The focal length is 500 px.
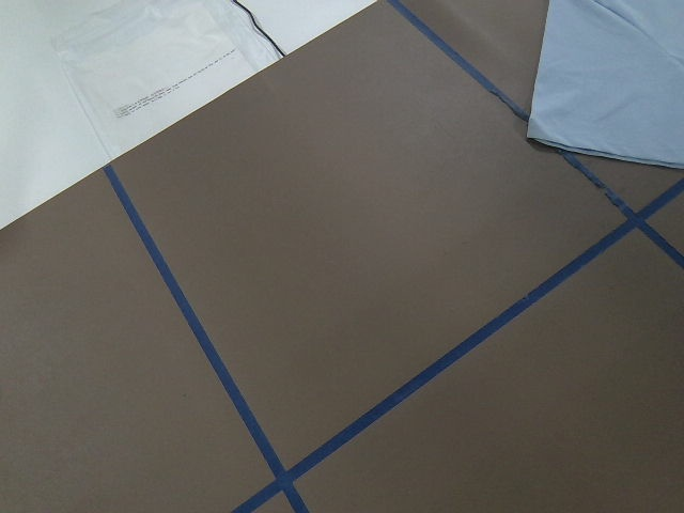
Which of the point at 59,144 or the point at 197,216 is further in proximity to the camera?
the point at 59,144

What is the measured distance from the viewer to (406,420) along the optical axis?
42.7 centimetres

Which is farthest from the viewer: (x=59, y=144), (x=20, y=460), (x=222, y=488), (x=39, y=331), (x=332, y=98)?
(x=59, y=144)

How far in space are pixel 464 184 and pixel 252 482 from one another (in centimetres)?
34.5

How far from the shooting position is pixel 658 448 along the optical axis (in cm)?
39.6

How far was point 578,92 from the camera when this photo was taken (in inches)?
21.06

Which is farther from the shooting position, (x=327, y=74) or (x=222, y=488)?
(x=327, y=74)

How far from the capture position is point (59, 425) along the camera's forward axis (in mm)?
460

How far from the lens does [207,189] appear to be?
541 millimetres

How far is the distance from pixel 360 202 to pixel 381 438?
0.756 feet

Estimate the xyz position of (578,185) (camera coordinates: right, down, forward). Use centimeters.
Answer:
(23.4, -7.3, 49.3)

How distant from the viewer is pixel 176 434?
44.5 cm

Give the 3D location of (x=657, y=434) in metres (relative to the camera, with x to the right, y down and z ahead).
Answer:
(0.255, 0.142, 0.401)

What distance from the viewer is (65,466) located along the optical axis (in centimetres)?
44.5

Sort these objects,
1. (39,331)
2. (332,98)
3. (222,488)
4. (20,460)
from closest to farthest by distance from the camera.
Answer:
(222,488), (20,460), (39,331), (332,98)

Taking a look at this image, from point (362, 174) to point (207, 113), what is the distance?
0.204m

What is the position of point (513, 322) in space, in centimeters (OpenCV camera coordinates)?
(15.4, 5.7, 44.9)

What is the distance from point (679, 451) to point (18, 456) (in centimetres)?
56.9

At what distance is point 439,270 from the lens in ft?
1.560

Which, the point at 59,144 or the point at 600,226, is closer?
the point at 600,226

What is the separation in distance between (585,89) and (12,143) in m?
0.785

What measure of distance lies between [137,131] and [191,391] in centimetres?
43.5

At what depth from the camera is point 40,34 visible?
82.9 centimetres
